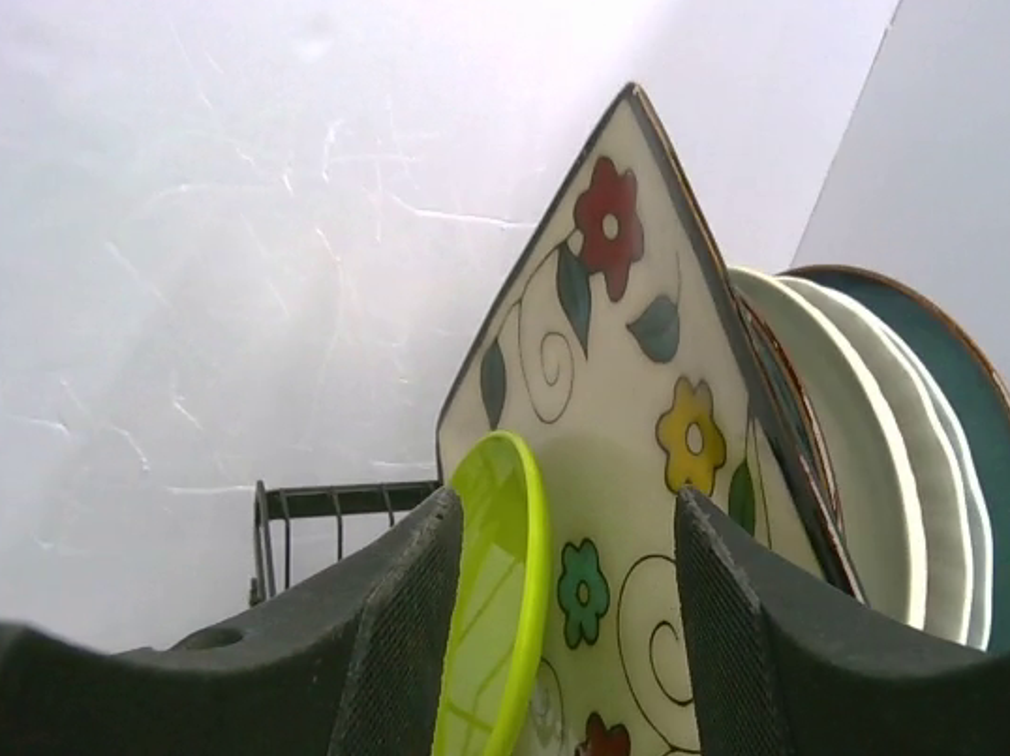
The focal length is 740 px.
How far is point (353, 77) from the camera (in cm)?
37.6
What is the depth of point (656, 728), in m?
0.207
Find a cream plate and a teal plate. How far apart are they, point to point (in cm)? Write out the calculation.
Cream plate: at (879, 494), depth: about 21.0 cm
Teal plate: at (1005, 456), depth: about 23.0 cm
Difference in the image plane: about 4.9 cm
Depth difference = 23.0 - 21.0 = 2.0 cm
Distance = sqrt(difference in the image plane^2 + depth difference^2) = sqrt(4.9^2 + 2.0^2) = 5.3 cm
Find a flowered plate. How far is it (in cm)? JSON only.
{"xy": [612, 353], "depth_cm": 24.0}
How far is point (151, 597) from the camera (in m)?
0.481
